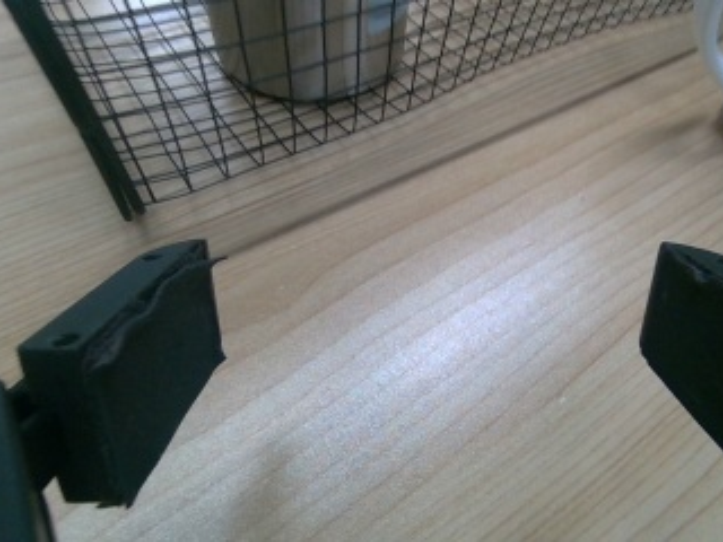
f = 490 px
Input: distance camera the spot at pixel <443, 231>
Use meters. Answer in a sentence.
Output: The distance between the lens and the spot at pixel <443, 231> is 0.178m.
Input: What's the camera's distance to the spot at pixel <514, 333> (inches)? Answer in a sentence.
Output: Measured from the camera, the spot at pixel <514, 333> is 6.1in away.
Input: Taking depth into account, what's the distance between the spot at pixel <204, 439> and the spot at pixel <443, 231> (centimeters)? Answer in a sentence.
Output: Going straight from the spot at pixel <204, 439> to the spot at pixel <443, 231> covers 10.3cm.
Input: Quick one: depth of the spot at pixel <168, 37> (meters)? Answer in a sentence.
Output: The spot at pixel <168, 37> lies at roughly 0.239m from the camera.
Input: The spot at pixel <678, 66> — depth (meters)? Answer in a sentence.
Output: The distance from the camera to the spot at pixel <678, 66> is 0.245m.
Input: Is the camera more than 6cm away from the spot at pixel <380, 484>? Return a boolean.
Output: true
